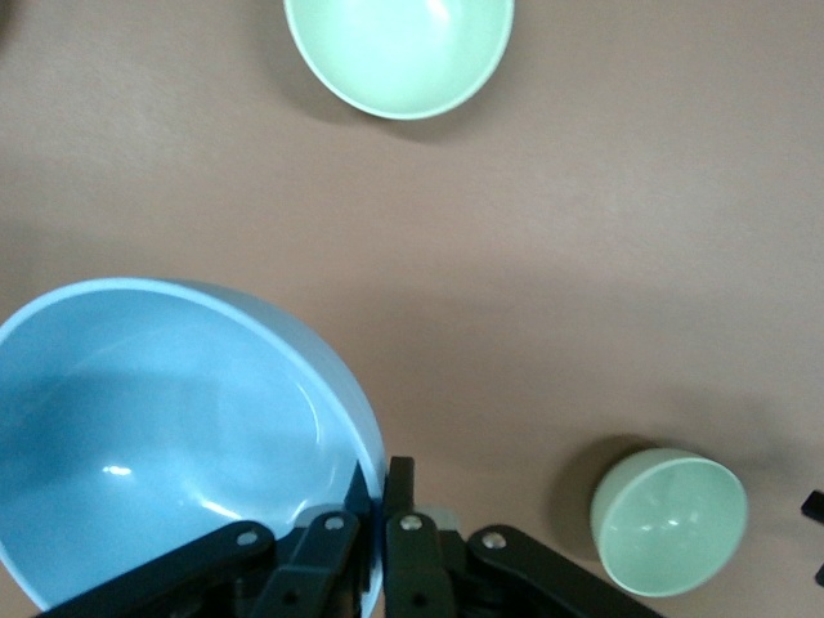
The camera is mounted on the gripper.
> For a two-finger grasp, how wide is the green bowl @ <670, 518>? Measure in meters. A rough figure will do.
0.14m
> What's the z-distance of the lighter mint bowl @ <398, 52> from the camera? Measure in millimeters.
336mm
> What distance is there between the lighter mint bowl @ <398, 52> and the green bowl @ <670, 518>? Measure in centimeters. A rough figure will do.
46cm
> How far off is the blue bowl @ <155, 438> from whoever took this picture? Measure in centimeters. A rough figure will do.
18cm
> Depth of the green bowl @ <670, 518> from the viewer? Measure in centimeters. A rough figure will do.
46cm
